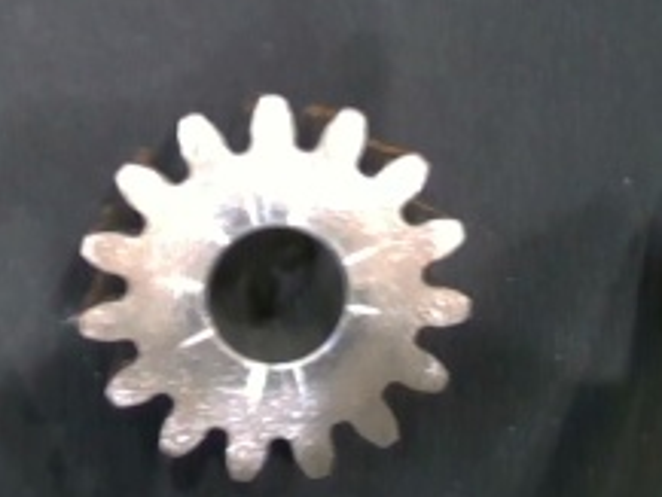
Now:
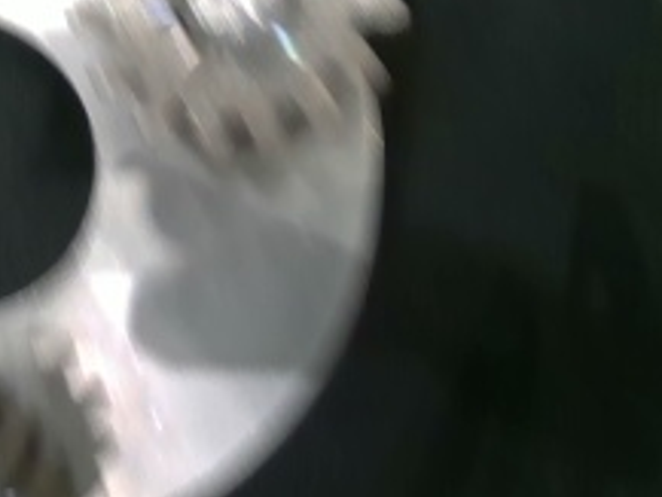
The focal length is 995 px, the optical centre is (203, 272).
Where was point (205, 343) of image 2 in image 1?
out of view
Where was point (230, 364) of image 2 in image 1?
out of view
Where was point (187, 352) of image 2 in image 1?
out of view
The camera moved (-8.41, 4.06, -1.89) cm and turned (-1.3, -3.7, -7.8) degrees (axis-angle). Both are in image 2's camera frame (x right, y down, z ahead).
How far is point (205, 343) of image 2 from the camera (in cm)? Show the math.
In image 1: out of view, so can't triangulate
Depth ≈ 16.1 cm
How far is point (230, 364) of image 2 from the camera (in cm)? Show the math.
In image 1: out of view, so can't triangulate
Depth ≈ 16.2 cm
